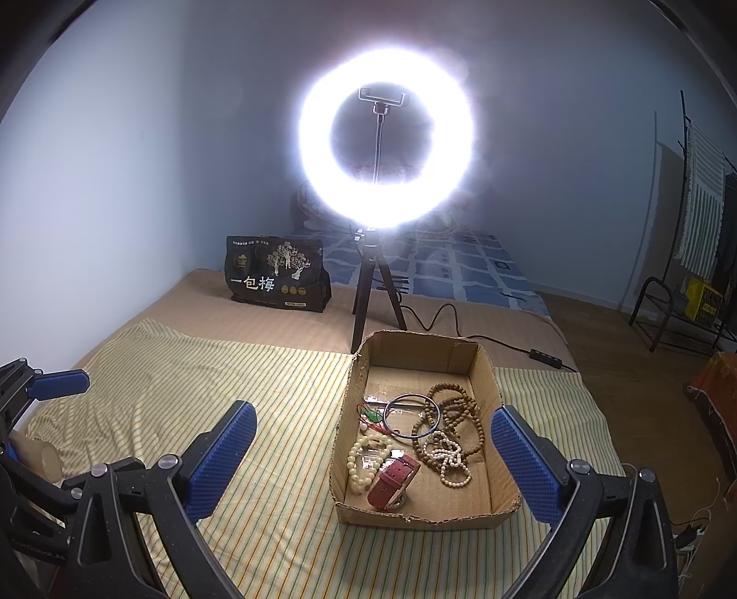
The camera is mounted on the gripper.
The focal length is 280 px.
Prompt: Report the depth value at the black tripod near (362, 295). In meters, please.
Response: around 0.468 m

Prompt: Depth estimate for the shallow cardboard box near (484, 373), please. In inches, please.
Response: around 14.2 in

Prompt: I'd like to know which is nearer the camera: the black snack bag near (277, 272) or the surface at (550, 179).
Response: the black snack bag near (277, 272)

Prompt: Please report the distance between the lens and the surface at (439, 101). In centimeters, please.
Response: around 27.7 cm

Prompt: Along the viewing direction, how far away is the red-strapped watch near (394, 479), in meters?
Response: around 0.213 m

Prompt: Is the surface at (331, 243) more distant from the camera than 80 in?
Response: no

